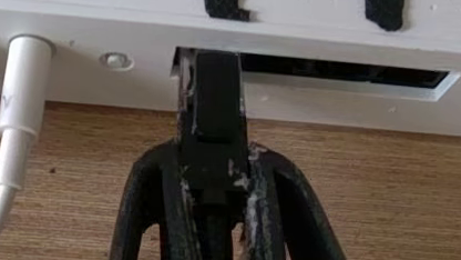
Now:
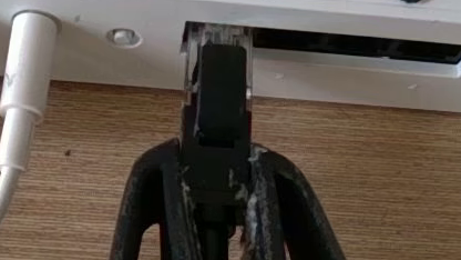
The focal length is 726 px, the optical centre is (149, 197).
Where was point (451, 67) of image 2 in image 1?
[429, 91]
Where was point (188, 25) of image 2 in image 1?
[179, 50]
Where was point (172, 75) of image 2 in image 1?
[162, 96]
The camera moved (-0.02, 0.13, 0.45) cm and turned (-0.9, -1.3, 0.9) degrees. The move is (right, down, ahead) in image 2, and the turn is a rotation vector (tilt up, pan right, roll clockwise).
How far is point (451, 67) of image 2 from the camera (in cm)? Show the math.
In image 1: (429, 91)
Lens distortion: small
Corrected for the turn = (429, 91) rotated by (0.9, 1.3, -0.9) degrees = (447, 74)
Parallax in y = 74 − 67 = 7 px, too small to triangulate
Depth ≈ 13.9 cm
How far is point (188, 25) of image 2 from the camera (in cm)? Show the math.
In image 1: (179, 50)
Lens distortion: small
Corrected for the turn = (179, 50) rotated by (0.9, 1.3, -0.9) degrees = (193, 37)
Parallax in y = 37 − 25 = 12 px
Pixels from centre = 37 − 197 = -160 px
Depth = (focal length × move down − pixels from centre × move ahead) / parallax = (726 × 0.13 − (-160) × 0.45) / 12 = (94.38 − (-72)) / 12 = 166.38 / 12 = 13.9 cm
